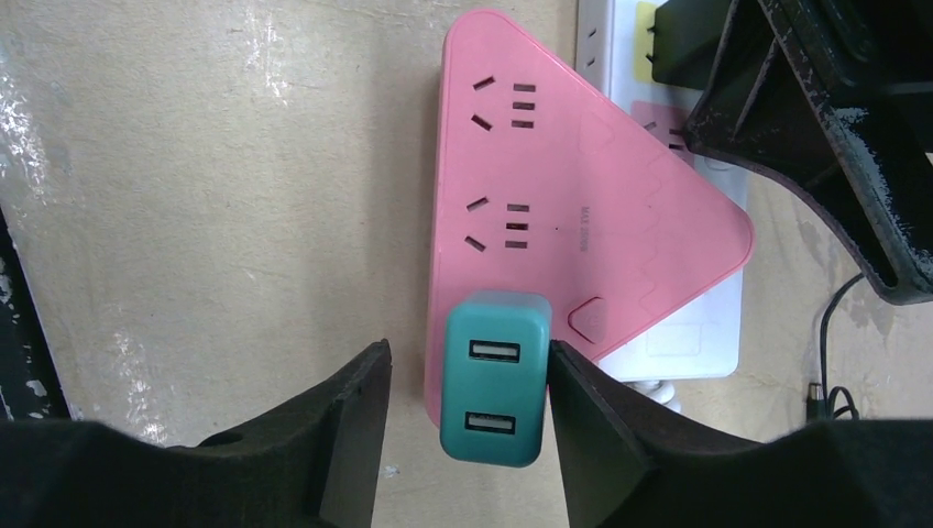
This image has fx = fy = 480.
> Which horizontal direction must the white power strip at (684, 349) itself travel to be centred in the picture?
Left
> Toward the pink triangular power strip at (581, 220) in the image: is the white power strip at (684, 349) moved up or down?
Up
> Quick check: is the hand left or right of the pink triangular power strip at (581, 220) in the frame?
Left
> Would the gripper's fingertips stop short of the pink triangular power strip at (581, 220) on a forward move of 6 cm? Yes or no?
No
